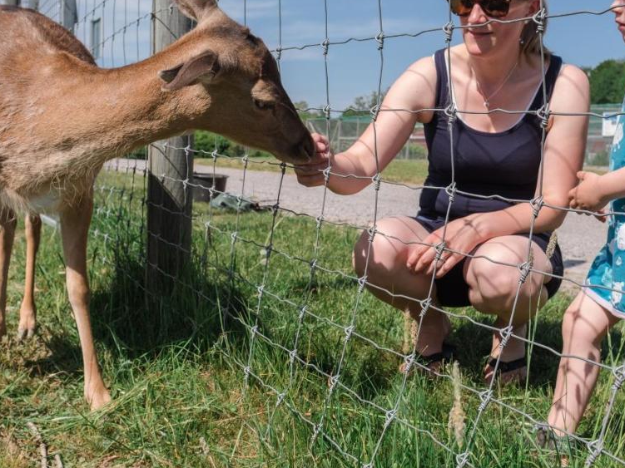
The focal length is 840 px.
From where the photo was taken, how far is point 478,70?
299 cm

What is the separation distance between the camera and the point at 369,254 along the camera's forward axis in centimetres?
301

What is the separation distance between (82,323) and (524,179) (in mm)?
1854

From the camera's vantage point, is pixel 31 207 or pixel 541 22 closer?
pixel 541 22

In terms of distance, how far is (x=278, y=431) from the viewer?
2.56 metres

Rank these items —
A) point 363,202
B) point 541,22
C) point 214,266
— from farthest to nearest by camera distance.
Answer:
1. point 363,202
2. point 214,266
3. point 541,22

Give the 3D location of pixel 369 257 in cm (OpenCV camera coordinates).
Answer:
(22, 9, 326)

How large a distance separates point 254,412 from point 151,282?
1382 mm

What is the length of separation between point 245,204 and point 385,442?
18.5 feet

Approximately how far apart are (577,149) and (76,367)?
2204 millimetres

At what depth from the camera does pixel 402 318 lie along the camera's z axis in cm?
372

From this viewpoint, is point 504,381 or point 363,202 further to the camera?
point 363,202

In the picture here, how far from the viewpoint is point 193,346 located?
3.34 m

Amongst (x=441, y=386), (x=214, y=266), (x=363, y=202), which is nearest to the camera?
(x=441, y=386)

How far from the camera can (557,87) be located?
9.36 feet

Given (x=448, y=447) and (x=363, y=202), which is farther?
(x=363, y=202)

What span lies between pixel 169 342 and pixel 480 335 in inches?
56.6

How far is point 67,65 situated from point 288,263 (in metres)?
1.93

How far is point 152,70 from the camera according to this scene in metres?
3.09

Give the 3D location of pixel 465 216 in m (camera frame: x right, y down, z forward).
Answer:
(0.60, -0.07, 3.26)

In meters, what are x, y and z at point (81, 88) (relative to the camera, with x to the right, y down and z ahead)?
(-0.87, -0.55, 3.24)

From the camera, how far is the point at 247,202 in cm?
747

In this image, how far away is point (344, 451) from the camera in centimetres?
235
